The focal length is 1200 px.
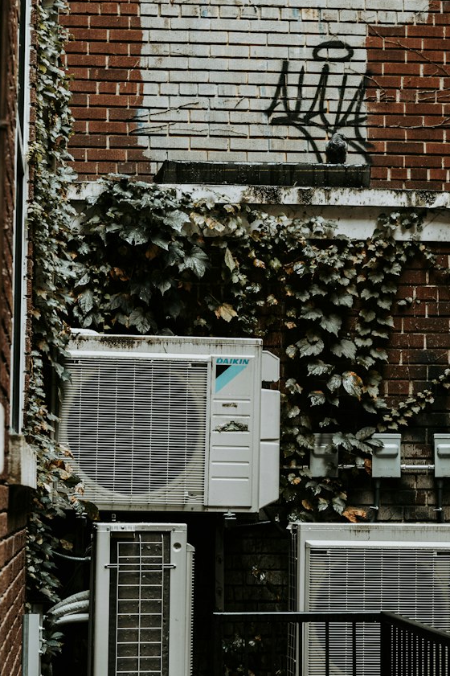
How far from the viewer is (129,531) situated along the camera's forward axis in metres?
5.63

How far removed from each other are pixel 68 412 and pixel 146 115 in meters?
2.62

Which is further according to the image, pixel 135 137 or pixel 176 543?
pixel 135 137

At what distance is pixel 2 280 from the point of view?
9.29 feet

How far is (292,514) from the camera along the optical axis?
22.3 feet

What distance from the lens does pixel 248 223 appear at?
678 cm

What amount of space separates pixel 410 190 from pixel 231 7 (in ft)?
6.47

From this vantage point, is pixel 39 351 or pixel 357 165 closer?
pixel 39 351

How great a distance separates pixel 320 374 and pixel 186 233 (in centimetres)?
109

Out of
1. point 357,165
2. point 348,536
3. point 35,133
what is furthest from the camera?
point 357,165

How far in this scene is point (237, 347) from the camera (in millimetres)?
6061

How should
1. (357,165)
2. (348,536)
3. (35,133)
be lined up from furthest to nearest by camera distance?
(357,165) > (348,536) > (35,133)

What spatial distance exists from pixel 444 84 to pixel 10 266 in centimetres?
522

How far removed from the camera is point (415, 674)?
16.2 ft

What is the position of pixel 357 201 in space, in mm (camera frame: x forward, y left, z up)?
(6836, -758, 779)

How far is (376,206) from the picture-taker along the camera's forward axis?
684cm

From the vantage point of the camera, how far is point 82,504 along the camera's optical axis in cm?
593

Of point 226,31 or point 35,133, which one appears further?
point 226,31

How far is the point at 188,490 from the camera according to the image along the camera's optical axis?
5.99 metres

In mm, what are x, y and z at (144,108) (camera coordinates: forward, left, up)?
(7857, 524, 1489)

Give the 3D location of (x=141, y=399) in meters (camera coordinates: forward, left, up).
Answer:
(6.00, 0.41, -0.30)

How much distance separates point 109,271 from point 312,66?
226 centimetres

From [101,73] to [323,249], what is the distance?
80.6 inches
